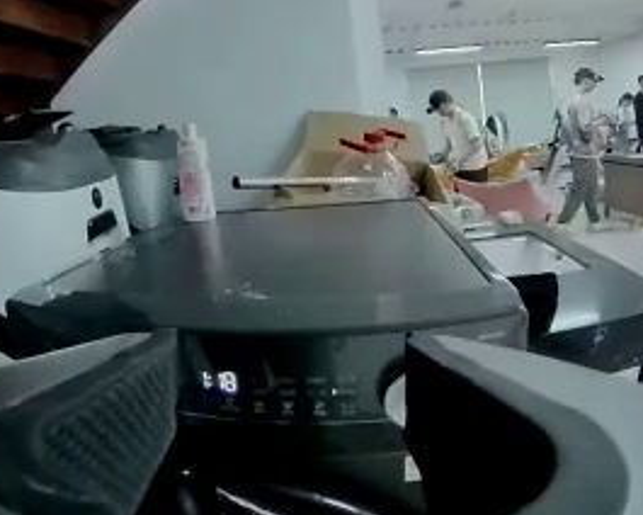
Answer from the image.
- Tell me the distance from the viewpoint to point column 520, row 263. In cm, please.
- Close to 118.5 cm.
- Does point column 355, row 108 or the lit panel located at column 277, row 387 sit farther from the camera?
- That would be point column 355, row 108.
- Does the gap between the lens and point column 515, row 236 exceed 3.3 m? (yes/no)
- no
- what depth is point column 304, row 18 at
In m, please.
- 1.505 m from the camera.
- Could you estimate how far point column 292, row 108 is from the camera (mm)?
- 1664 mm.
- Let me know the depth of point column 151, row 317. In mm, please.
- Point column 151, row 317 sits about 367 mm away.
